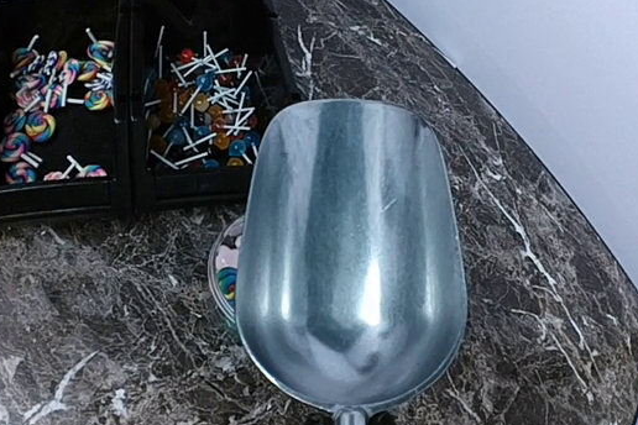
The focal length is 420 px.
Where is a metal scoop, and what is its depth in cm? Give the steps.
Pixel: (351, 286)
Endpoints: (236, 305), (465, 305)
Apparent span = 465 - 236 = 229 px
True span ≈ 5.6 cm
Depth = focal length * true span / apparent span = 420 * 5.6 / 229 = 10.3 cm
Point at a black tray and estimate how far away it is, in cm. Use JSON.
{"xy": [59, 14], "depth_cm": 26.4}
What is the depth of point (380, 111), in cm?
13.5
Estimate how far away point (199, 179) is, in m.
0.273
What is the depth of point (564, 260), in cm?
47.1
